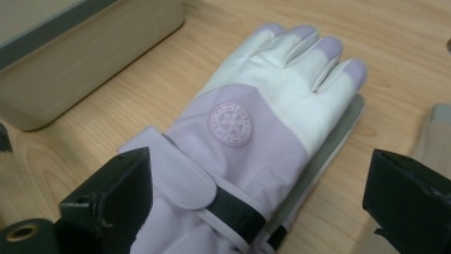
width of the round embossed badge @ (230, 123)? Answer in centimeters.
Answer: approximately 2.8 centimeters
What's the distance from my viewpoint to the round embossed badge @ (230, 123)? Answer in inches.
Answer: approximately 6.7 inches
